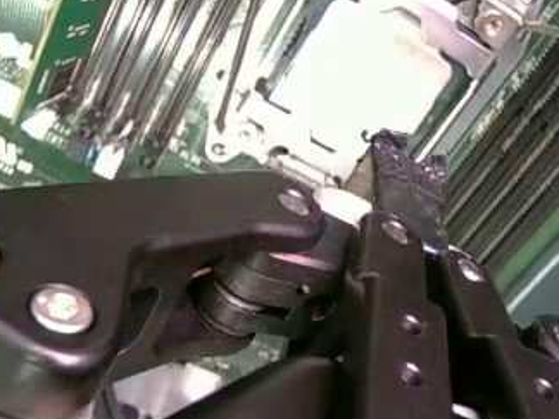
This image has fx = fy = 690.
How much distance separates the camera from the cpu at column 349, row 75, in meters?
around 0.209 meters
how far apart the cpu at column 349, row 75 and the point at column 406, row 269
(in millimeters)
around 112 millimeters
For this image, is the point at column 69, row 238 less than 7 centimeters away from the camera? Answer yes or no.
no
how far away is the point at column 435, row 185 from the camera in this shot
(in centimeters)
around 15.6 centimeters
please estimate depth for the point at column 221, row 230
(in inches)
around 3.9 inches
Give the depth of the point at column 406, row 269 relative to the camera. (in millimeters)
around 109 millimeters
